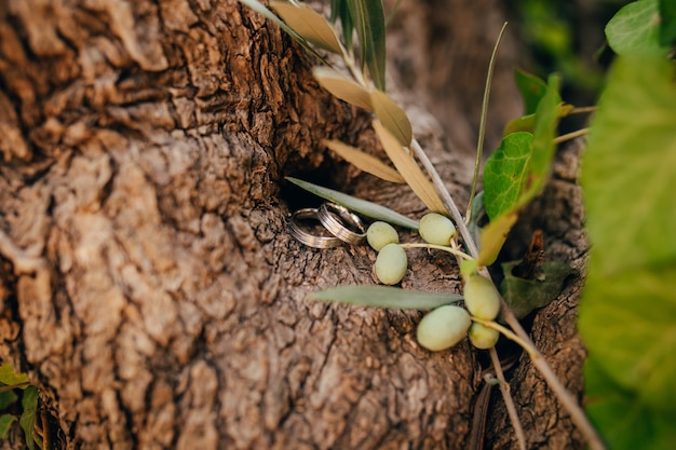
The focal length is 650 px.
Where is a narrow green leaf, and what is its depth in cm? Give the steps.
Location: (386, 297)
Opposite edges: (312, 294), (461, 299)
Span in pixels = √((461 - 312)² + (299 - 294)²) = 149 px
Real span ≈ 5.2 cm
Depth = focal length × real span / span in pixels = 650 × 5.2 / 149 = 22.7 cm
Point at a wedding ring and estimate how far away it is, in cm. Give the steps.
Location: (307, 235)
Opposite edges: (293, 215), (332, 247)
Span in pixels = √((332 - 293)² + (247 - 215)²) = 50 px
Real span ≈ 2.1 cm
Depth = focal length × real span / span in pixels = 650 × 2.1 / 50 = 27.3 cm
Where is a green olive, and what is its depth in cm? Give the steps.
Location: (443, 327)
Opposite edges: (418, 341), (469, 314)
Span in pixels = √((469 - 418)² + (341 - 314)²) = 58 px
Real span ≈ 2.0 cm
Depth = focal length × real span / span in pixels = 650 × 2.0 / 58 = 22.4 cm
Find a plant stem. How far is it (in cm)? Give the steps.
Location: (484, 121)
Opposite edges: (467, 222), (505, 22)
Span in pixels = √((505 - 467)² + (222 - 22)²) = 204 px
Real span ≈ 8.0 cm
Depth = focal length × real span / span in pixels = 650 × 8.0 / 204 = 25.5 cm
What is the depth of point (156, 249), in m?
0.226
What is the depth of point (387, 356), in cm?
24.1
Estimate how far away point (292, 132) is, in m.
0.290
